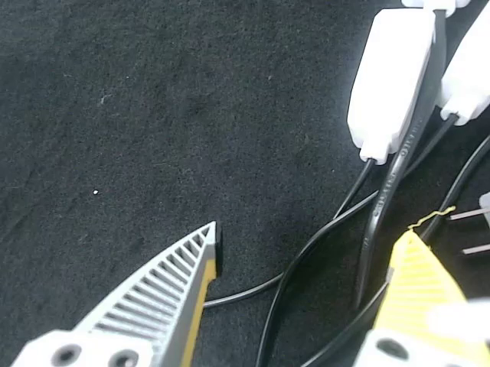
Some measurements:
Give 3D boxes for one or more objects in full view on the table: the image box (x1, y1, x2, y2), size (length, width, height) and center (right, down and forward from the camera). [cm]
- white power adapter: [348, 8, 435, 164]; [5.7, 2.2, 2.8]; [5.5, -3.6, 14.0] cm
- black cable: [354, 10, 446, 309]; [12.3, 0.9, 2.0]; [6.1, -1.2, 13.8] cm

